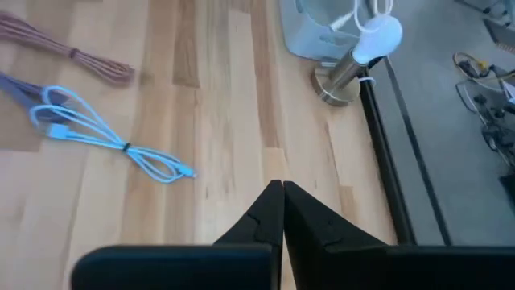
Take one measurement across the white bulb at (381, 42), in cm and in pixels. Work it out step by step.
True span ≈ 5.5 cm
Edges: (361, 33), (395, 48)
Span in the image = √((395 - 361)² + (48 - 33)²) = 37 px
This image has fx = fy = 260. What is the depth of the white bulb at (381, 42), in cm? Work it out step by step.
Distance from the camera = focal length · true span / span in the image = 260 · 5.5 / 37 = 38.6 cm
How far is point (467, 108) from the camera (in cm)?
249.6
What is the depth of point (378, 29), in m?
0.378
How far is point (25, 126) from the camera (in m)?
0.283
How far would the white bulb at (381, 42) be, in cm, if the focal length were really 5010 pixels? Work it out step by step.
Distance from the camera = focal length · true span / span in the image = 5010 · 5.5 / 37 = 744.7 cm
